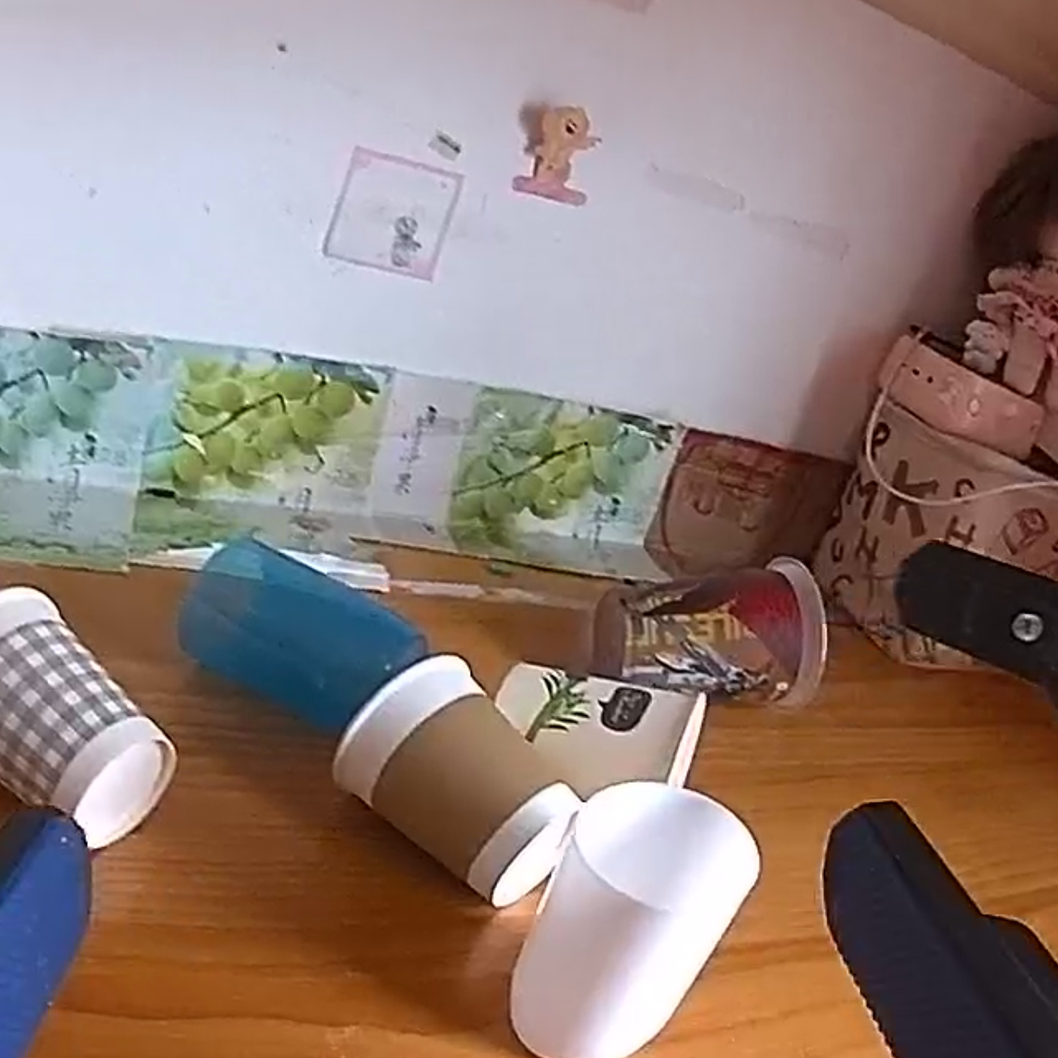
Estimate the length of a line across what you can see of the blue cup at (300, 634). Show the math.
Physical span ≈ 6.4 cm
Endpoints: (264, 701), (332, 576)
Span in the image = √((332 - 264)² + (701 - 576)²) = 142 px
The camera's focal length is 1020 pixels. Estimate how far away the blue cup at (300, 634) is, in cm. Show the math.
Depth = focal length × physical span / span in the image = 1020 × 6.4 / 142 = 46.0 cm
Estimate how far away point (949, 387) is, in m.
0.652
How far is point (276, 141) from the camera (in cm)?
55.9
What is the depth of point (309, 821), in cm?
40.0
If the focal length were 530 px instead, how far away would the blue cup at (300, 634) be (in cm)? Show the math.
Depth = focal length × physical span / span in the image = 530 × 6.4 / 142 = 23.9 cm
